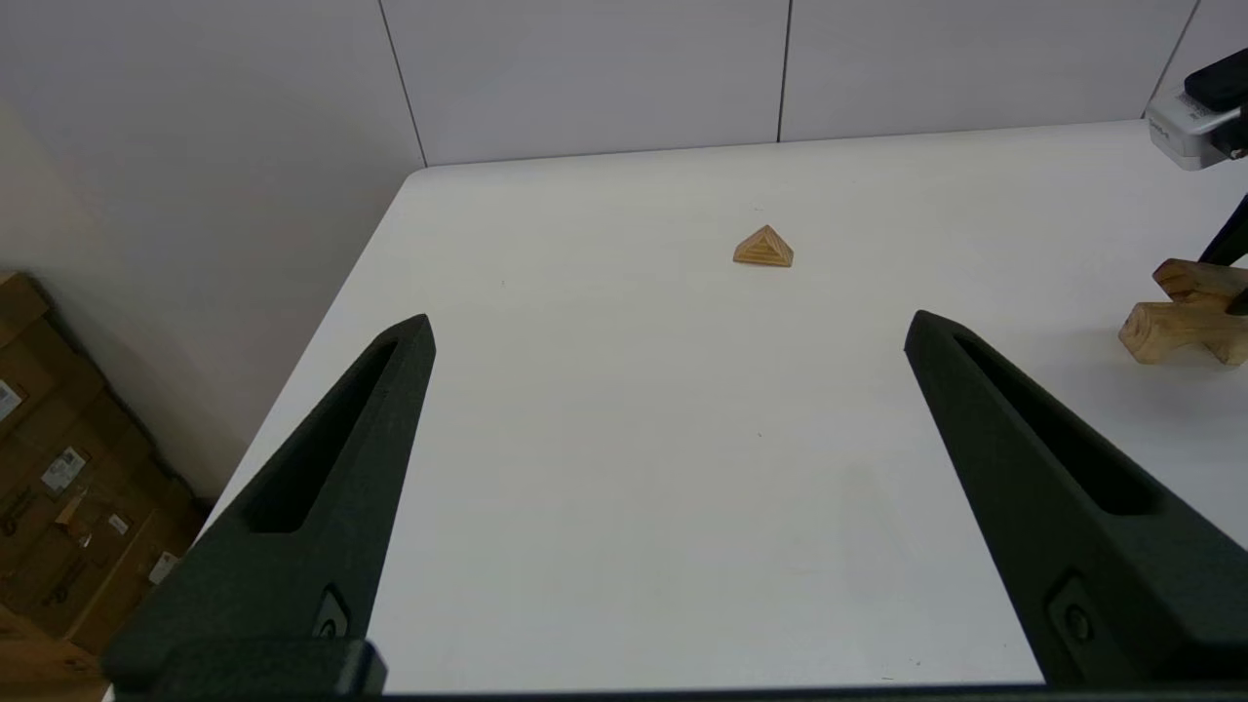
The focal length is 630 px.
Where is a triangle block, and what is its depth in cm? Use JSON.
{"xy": [764, 250], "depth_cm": 51.7}
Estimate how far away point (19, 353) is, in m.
0.865
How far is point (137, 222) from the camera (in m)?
0.766
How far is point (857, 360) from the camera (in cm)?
42.6
